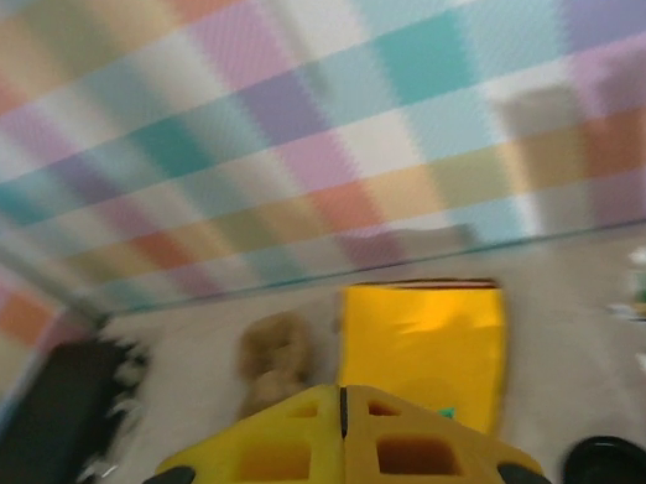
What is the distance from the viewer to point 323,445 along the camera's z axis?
0.227 feet

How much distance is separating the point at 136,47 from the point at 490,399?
1.783 feet

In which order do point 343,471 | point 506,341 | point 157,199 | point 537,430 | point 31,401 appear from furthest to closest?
point 31,401 > point 157,199 > point 506,341 > point 537,430 > point 343,471

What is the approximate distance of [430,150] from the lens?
1.913 ft

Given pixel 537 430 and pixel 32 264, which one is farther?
pixel 32 264

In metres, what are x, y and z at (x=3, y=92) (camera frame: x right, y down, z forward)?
(-0.406, -0.190, 0.619)

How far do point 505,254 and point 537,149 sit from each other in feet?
0.567

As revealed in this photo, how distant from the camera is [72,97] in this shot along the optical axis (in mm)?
608

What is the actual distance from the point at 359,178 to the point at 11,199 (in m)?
0.572

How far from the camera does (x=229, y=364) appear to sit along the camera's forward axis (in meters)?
0.777

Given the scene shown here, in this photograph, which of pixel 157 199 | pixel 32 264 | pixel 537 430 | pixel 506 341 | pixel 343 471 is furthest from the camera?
pixel 32 264

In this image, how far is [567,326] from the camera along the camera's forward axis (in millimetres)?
563

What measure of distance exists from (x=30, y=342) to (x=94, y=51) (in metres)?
0.634

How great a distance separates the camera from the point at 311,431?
0.073m

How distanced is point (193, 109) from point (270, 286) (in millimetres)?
368

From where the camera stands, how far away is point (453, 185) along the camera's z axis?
24.41 inches

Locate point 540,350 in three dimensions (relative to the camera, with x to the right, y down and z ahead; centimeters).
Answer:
(25.3, 12.7, 56.0)

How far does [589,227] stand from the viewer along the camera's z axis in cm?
63.7

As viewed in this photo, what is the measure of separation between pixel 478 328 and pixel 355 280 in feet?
0.818

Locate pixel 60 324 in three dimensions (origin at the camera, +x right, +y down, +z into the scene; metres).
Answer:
(-0.531, 0.167, 0.996)

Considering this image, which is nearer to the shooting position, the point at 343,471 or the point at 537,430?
the point at 343,471

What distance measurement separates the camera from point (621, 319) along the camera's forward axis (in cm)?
53.8

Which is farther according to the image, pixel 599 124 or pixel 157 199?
pixel 157 199
